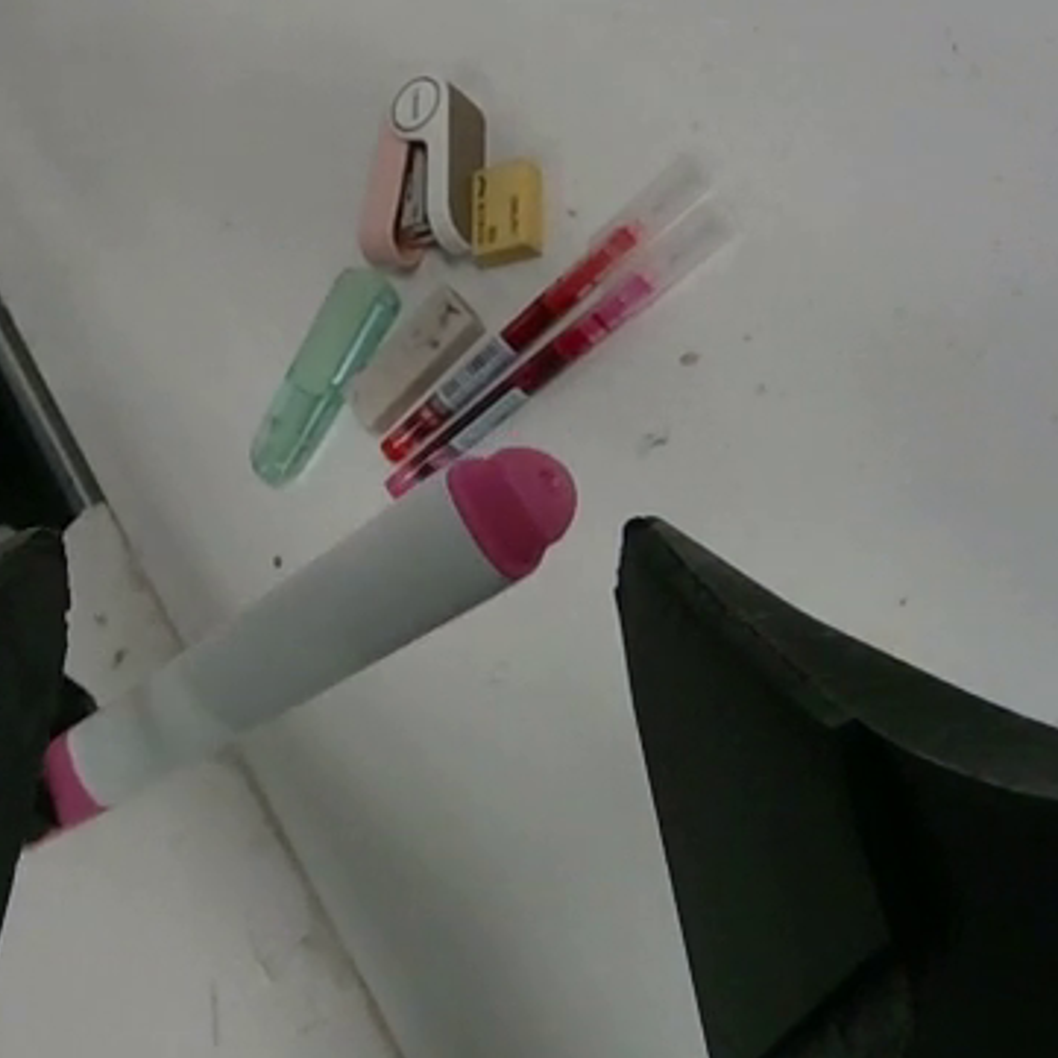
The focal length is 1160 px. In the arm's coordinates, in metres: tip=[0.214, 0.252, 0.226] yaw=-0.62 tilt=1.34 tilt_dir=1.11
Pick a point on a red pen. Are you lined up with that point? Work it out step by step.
Red pen: at (681, 186)
Where the gripper would land if lowered vertically: (804, 725)
Gap right in the picture: about -0.011 m
Gap up in the picture: about 0.165 m
Picture right, in the arm's axes = (cos(yaw), sin(yaw)) = (cos(-0.62), sin(-0.62)) = (0.814, -0.581)
Picture up, in the arm's axes = (-sin(yaw), cos(yaw)) = (0.581, 0.814)
Move = gap right * picture right + gap up * picture up = -0.011 * (0.814, -0.581) + 0.165 * (0.581, 0.814) = (0.087, 0.141) m
Target = tip + move = (0.214, 0.252) + (0.087, 0.141) = (0.301, 0.393) m
Distance to move = sqrt(0.087^2 + 0.141^2) = 0.166 m
Lined up (within 0.02 m)? 0.166 >= 0.02, so no
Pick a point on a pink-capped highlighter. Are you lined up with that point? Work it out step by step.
Pink-capped highlighter: at (446, 549)
Where the gripper would land if lowered vertically: (804, 725)
Gap right in the picture: about 0.026 m, ignoring height (the point only appears left of the landing spot because of the viewpoint)
Gap up in the picture: about -0.009 m, ignoring height (the point only appears above the landing spot because of the viewpoint)
Picture right, in the arm's axes = (cos(yaw), sin(yaw)) = (cos(-0.62), sin(-0.62)) = (0.814, -0.581)
Picture up, in the arm's axes = (-sin(yaw), cos(yaw)) = (0.581, 0.814)
Move = gap right * picture right + gap up * picture up = 0.026 * (0.814, -0.581) + (-0.009) * (0.581, 0.814) = (0.016, -0.022) m
Target = tip + move = (0.214, 0.252) + (0.016, -0.022) = (0.230, 0.230) m
Distance to move = sqrt(0.016^2 + (-0.022)^2) = 0.027 m
Lined up (within 0.02 m)? 0.027 >= 0.02, so no
